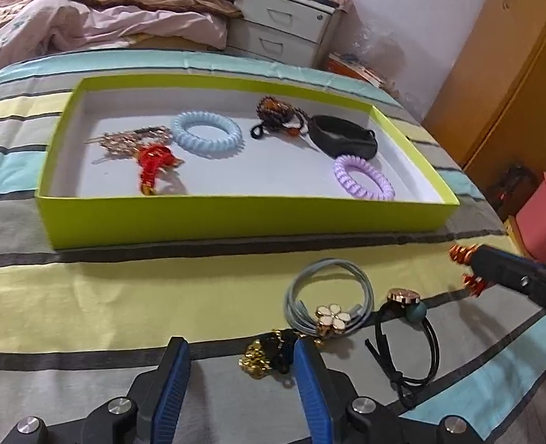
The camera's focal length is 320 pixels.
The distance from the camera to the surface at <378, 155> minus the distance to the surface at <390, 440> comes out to twenty-four centimetres.
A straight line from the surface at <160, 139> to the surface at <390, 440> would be twenty-one centimetres long.
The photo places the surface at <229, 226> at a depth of sixteen centimetres.
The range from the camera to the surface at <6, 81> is twenty-three centimetres.
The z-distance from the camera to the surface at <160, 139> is twenty centimetres.
